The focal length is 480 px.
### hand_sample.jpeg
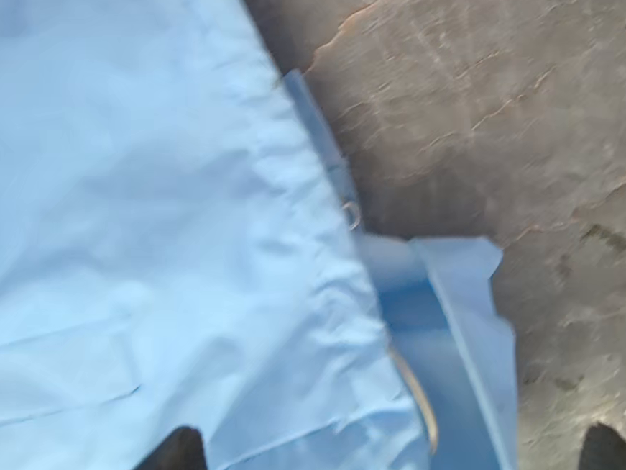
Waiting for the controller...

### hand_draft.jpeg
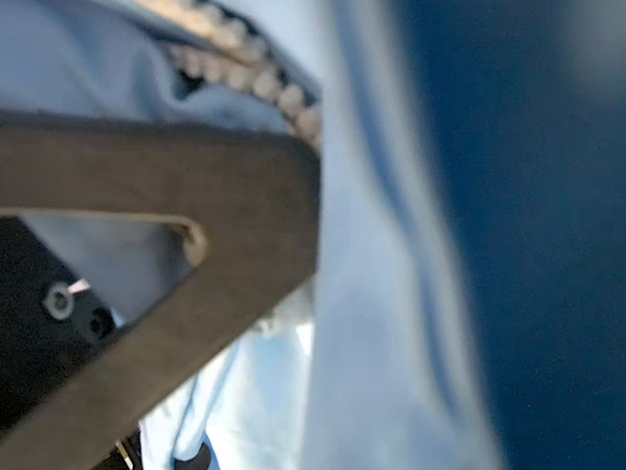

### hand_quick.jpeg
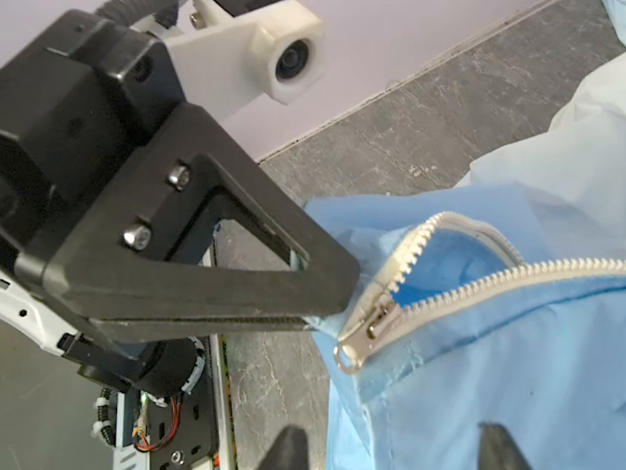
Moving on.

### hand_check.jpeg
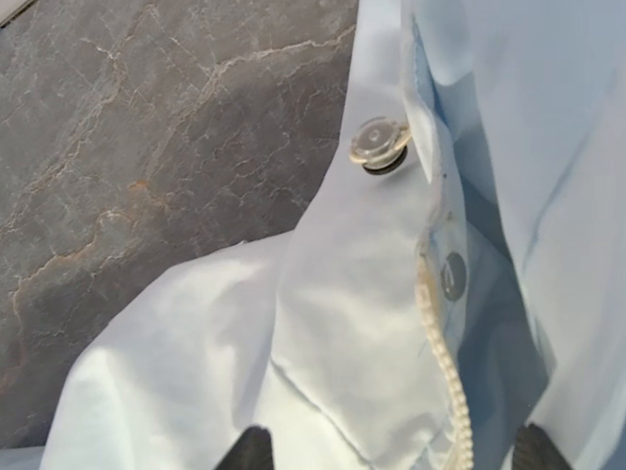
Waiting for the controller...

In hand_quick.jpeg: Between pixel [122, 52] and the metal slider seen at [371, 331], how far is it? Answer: about 104 millimetres
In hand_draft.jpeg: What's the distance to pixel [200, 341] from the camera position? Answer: about 79 millimetres
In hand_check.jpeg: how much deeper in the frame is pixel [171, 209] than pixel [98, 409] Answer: about 59 millimetres
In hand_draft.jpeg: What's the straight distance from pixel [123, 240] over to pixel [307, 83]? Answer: about 35 millimetres
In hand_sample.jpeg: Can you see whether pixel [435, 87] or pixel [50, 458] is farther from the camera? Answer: pixel [50, 458]
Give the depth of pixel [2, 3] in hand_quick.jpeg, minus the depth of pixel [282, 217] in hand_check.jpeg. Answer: 343 millimetres
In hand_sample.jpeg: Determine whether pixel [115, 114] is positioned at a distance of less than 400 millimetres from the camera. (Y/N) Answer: Y
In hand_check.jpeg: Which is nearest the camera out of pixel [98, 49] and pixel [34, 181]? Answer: pixel [98, 49]
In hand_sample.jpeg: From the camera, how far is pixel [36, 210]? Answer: about 220 millimetres
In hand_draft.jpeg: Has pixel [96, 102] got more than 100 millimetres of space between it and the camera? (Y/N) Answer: N
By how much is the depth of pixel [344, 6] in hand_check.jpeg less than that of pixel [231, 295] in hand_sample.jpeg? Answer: 31 millimetres
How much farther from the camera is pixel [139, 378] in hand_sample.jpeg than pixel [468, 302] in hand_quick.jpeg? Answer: 66 millimetres
